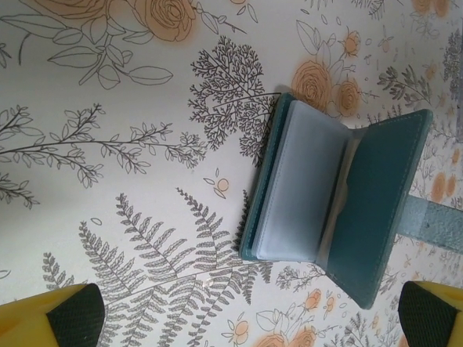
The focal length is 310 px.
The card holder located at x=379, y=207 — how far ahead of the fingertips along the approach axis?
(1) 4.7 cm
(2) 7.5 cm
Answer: 2
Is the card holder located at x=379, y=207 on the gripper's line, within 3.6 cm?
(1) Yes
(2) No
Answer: 2
